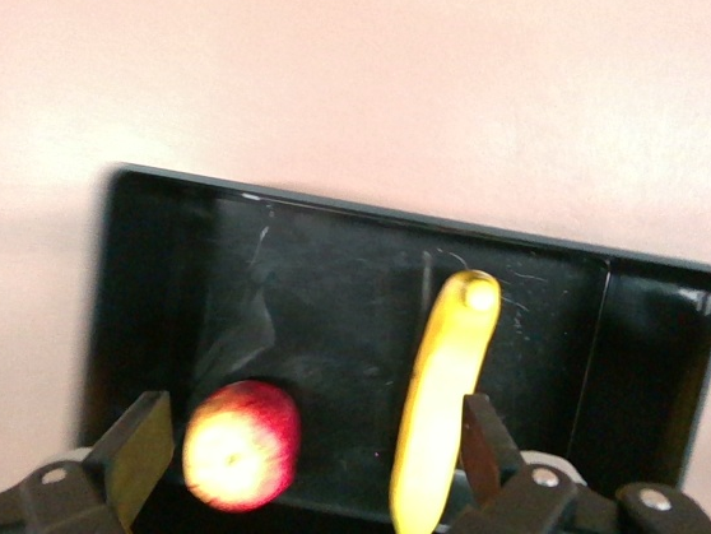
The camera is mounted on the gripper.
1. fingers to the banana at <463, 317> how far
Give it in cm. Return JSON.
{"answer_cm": 15.1}
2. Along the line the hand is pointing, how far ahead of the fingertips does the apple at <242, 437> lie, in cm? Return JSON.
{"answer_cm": 12.0}
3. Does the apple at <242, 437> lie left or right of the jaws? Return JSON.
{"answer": "left"}
